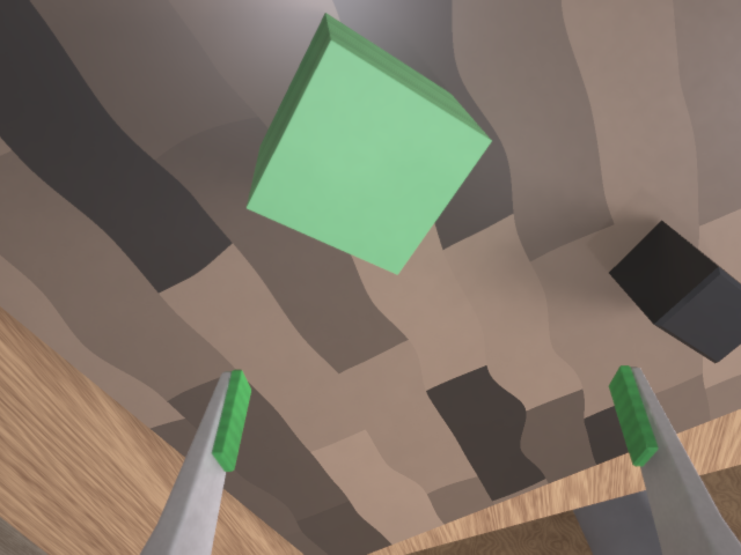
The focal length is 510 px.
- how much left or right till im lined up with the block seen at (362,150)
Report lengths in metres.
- Left 0.014 metres
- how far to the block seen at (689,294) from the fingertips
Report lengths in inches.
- About 3.7 inches
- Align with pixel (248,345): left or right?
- Left
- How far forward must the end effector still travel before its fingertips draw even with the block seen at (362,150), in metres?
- About 0.033 metres
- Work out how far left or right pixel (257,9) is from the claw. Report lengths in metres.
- Left 0.041 metres
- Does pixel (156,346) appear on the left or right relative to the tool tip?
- Left
